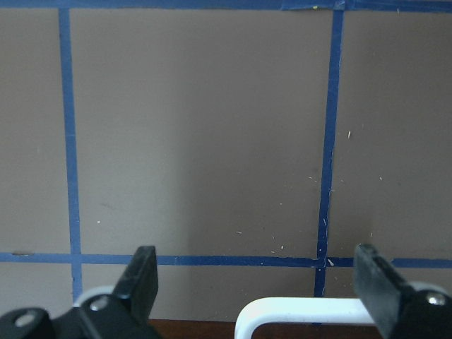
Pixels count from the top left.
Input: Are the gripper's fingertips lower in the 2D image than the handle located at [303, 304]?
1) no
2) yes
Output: 1)
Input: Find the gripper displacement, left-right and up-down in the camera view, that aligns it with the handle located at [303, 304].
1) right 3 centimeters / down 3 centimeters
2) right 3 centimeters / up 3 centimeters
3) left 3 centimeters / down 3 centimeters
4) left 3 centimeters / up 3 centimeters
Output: 1)
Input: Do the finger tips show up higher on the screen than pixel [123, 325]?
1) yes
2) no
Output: 1)
